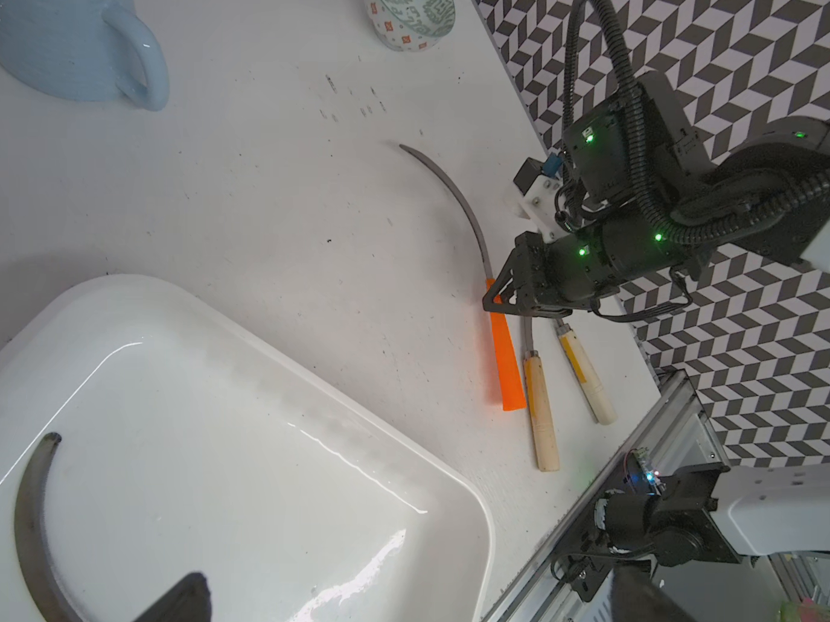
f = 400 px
**Question:** In a straight line, how far is the orange handle @ column 503, row 343 from the fingertips, in m? Digits only.
**Answer:** 0.394

**Question:** How distant is the wooden handle @ column 535, row 380 from the gripper fingertips, in m? Digits only.
**Answer:** 0.432

